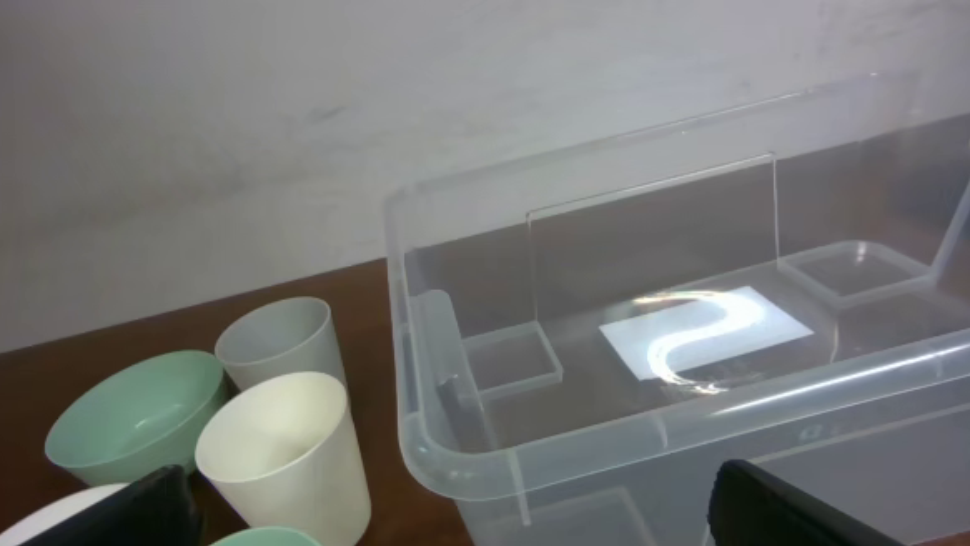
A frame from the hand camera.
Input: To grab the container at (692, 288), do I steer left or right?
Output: Right.
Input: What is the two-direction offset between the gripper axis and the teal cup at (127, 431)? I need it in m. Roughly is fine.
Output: Left: 0.26 m; down: 0.20 m.
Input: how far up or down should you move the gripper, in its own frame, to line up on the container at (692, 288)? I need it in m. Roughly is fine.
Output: Down: 0.11 m.
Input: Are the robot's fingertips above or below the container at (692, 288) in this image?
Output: Below.
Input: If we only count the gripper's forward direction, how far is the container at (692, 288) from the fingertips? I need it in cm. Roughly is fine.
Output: ~33 cm.
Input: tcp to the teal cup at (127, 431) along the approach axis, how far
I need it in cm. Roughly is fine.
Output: ~26 cm.
